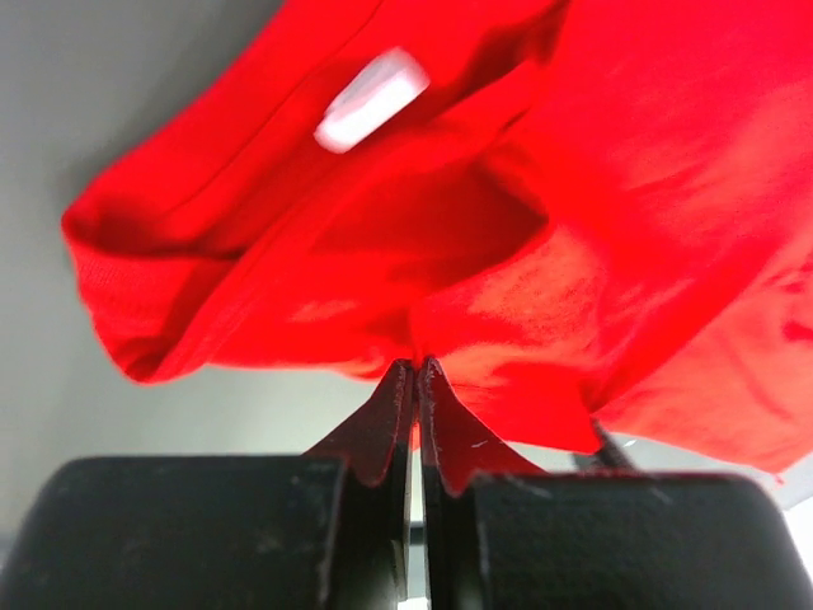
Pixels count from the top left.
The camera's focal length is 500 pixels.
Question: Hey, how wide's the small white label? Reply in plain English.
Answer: The small white label is approximately 1.3 cm in width.

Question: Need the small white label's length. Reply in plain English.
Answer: The true length of the small white label, not its pixel size, is 3.0 cm.

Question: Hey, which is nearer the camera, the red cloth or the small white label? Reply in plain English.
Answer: Between the red cloth and the small white label, the one that comes first in depth is the small white label.

